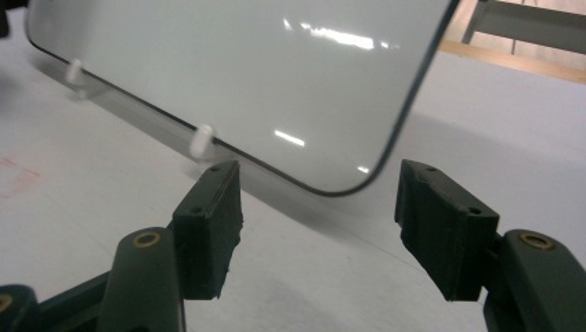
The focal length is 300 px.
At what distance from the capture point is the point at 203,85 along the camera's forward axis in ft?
0.673

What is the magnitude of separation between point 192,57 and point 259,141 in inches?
3.23

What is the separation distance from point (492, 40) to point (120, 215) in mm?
1949

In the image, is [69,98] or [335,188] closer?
[335,188]

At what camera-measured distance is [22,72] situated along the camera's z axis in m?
0.319

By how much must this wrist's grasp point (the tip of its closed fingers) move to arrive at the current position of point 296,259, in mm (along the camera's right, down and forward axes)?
(-7, 46, 57)

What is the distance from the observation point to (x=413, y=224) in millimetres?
91

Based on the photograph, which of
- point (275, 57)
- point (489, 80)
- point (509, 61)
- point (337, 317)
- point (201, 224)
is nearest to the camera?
point (201, 224)

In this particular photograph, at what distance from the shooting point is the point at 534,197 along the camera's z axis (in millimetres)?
204

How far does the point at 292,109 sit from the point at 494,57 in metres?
0.386

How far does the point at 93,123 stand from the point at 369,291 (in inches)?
10.06

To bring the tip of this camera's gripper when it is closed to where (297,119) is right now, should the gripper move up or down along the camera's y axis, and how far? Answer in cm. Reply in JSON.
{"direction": "up", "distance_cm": 3.3}

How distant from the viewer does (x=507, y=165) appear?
22.6 centimetres

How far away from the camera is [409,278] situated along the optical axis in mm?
162

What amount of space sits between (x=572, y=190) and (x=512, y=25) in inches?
69.08

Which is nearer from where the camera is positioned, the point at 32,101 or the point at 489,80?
the point at 32,101

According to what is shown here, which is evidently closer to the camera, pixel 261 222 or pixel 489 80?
pixel 261 222

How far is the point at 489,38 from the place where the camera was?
1585mm

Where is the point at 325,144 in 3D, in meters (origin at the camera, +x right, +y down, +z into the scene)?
(0.018, -0.012, 0.168)

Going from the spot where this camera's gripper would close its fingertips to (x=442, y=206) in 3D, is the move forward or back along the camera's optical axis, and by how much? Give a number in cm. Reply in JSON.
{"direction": "back", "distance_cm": 3.6}

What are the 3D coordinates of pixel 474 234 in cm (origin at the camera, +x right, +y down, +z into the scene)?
(4.2, 1.6, 6.8)

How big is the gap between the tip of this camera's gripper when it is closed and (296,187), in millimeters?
96

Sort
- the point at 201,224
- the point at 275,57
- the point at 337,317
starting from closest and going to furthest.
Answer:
the point at 201,224, the point at 337,317, the point at 275,57

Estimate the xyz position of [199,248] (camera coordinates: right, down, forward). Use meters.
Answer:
(-0.022, 0.019, 0.071)

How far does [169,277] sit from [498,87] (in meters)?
0.358

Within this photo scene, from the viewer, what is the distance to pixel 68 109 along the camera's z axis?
272 millimetres

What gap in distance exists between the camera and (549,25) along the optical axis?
57.98 inches
